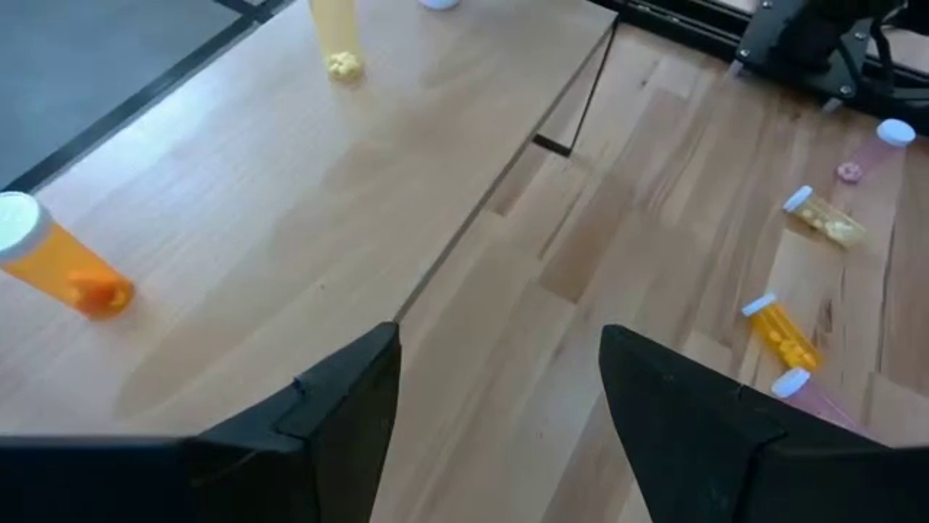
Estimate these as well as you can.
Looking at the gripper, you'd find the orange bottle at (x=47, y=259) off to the left in this shot.
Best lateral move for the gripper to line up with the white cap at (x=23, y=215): left.
